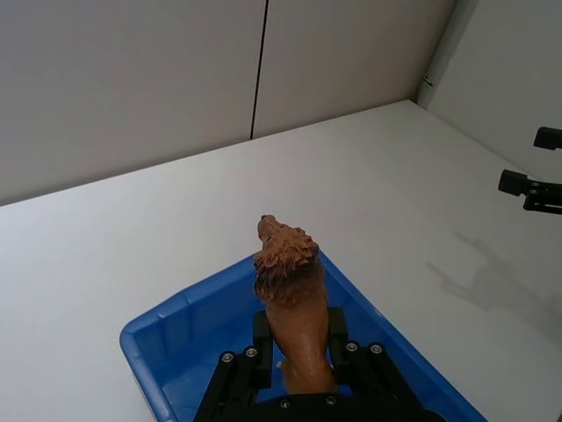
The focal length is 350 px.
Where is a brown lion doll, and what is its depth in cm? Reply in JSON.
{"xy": [290, 279], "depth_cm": 16.0}
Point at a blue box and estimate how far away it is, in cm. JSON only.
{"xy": [172, 345], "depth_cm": 29.1}
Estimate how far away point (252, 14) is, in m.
0.431
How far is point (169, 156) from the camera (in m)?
0.497
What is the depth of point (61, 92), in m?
0.359
